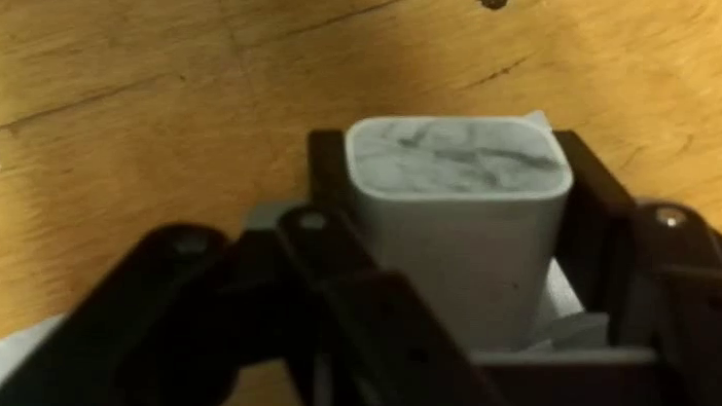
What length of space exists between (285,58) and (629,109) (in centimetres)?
10.0

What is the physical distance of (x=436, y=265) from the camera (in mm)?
153

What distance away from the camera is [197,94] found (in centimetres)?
22.0

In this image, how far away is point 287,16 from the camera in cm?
22.9

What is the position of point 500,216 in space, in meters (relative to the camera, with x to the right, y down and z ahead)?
(0.027, 0.002, 0.146)

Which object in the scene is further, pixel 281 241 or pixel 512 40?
pixel 512 40

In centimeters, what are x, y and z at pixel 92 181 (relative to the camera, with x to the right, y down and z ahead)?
(-7.6, -0.6, 21.0)

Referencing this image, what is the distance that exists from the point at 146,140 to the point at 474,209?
111 mm

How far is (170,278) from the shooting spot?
0.107 metres

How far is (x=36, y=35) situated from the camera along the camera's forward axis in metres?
0.229

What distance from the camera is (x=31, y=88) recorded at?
222 millimetres

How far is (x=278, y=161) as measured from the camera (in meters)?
0.211

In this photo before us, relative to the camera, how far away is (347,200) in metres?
0.143

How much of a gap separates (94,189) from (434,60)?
0.345ft

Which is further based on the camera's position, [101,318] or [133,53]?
[133,53]

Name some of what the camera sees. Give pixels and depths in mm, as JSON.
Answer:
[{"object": "charger", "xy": [460, 251], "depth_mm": 151}]

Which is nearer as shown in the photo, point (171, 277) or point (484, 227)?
point (171, 277)

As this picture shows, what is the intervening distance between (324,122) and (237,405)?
0.263 feet
